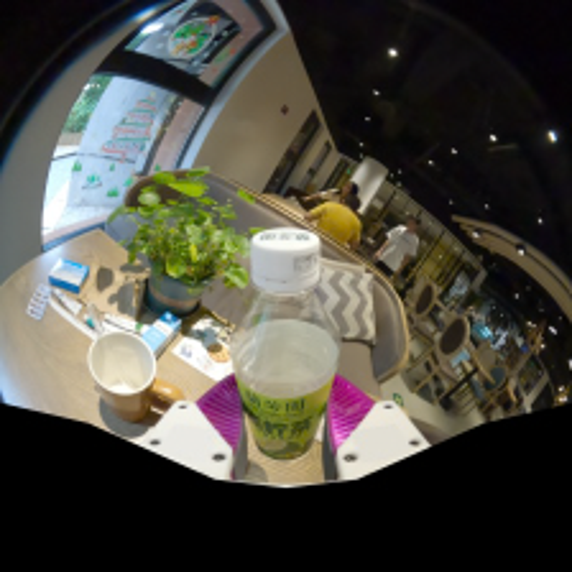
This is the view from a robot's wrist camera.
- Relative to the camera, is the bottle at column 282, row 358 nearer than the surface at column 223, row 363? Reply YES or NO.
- YES.
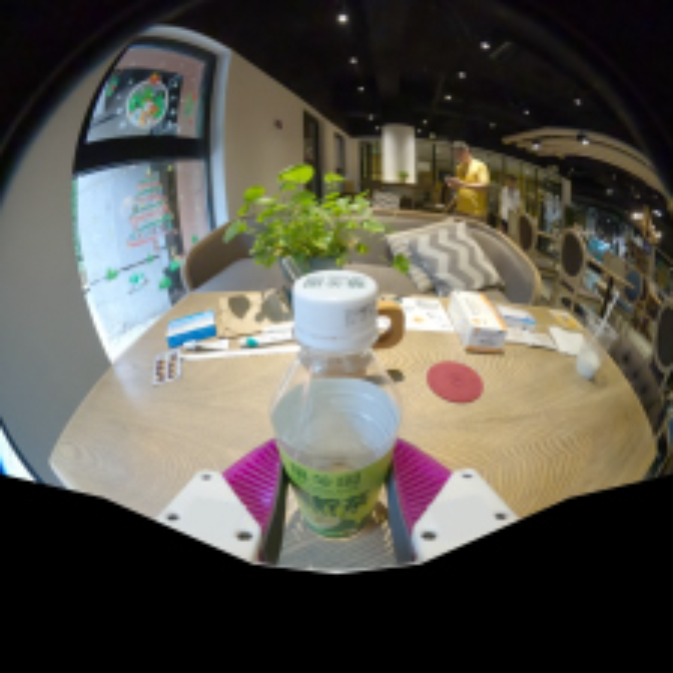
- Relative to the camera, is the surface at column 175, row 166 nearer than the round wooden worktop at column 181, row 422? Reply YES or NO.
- NO.
